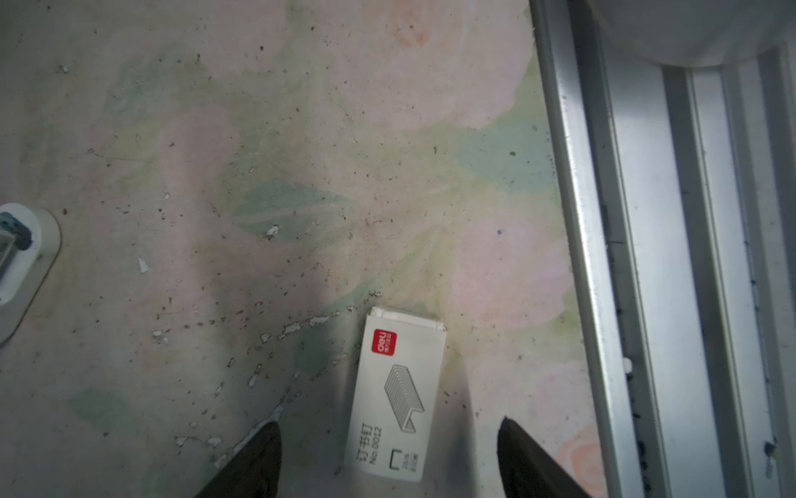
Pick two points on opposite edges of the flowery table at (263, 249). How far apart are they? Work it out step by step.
True size ≈ 22.3 cm
Opposite edges: (63, 249), (568, 249)
Size in pixels = 568 − 63 = 505 px
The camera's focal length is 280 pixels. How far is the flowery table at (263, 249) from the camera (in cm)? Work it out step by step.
Depth = focal length × true size / size in pixels = 280 × 22.3 / 505 = 12.4 cm
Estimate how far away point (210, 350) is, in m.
0.12
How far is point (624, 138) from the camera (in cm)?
11.1
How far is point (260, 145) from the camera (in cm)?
12.0
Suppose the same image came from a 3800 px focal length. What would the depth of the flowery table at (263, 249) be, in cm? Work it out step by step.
Depth = focal length × true size / size in pixels = 3800 × 22.3 / 505 = 167.8 cm
